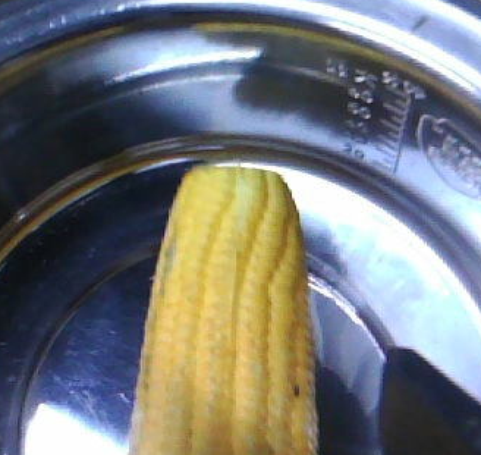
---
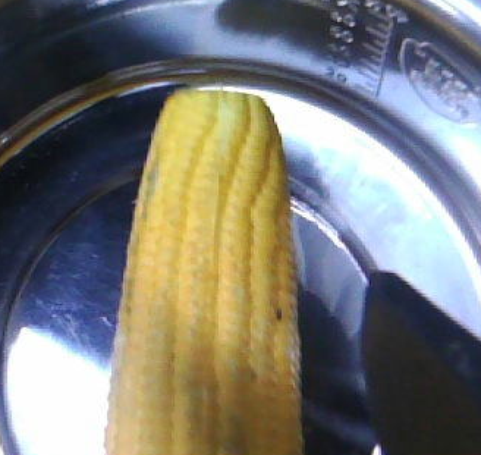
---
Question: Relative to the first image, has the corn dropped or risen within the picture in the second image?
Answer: Risen

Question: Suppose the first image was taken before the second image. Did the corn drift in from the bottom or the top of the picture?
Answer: The bottom

